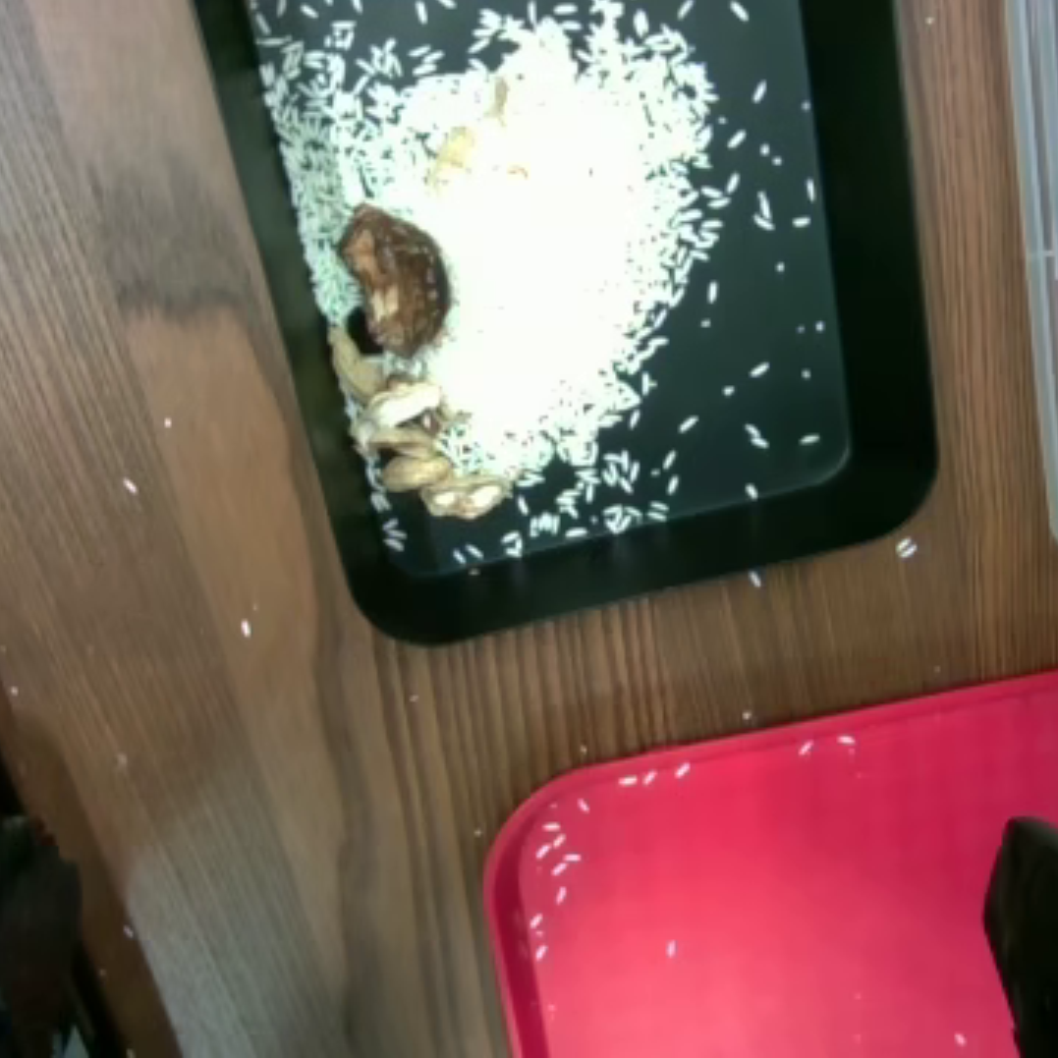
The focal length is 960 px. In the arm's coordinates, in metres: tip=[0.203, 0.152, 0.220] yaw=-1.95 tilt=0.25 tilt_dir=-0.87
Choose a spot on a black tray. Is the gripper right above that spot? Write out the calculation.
Black tray: pixel (841, 390)
Going straight down, the gripper lands at: (448, 469)
Gap right in the image ≈ 0.138 m
Gap up in the image ≈ 0.026 m
Image right, in the arm's axes = (cos(yaw), sin(yaw)) = (cos(-1.95), sin(-1.95)) = (-0.370, -0.929)
Image up, in the arm's axes = (-sin(yaw), cos(yaw)) = (0.929, -0.370)
Move = gap right × image right + gap up × image up = 0.138 × (-0.370, -0.929) + 0.026 × (0.929, -0.370) = (-0.027, -0.138) m
Target = tip + move = (0.203, 0.152) + (-0.027, -0.138) = (0.176, 0.014) m
Length of the move = √((-0.027)² + (-0.138)²) = 0.141 m
Lined up (within 0.02 m)? 0.141 ≥ 0.02, so no
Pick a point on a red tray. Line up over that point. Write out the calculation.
Red tray: pixel (738, 882)
Going straight down, the gripper lands at: (448, 469)
Gap right in the image ≈ 0.113 m
Gap up in the image ≈ -0.169 m
Image right, in the arm's axes = (cos(yaw), sin(yaw)) = (cos(-1.95), sin(-1.95)) = (-0.370, -0.929)
Image up, in the arm's axes = (-sin(yaw), cos(yaw)) = (0.929, -0.370)
Move = gap right × image right + gap up × image up = 0.113 × (-0.370, -0.929) + (-0.169) × (0.929, -0.370) = (-0.199, -0.042) m
Target = tip + move = (0.203, 0.152) + (-0.199, -0.042) = (0.004, 0.110) m
Length of the move = √((-0.199)² + (-0.042)²) = 0.203 m
Lined up before the move (within 0.02 m)? 0.203 ≥ 0.02, so no
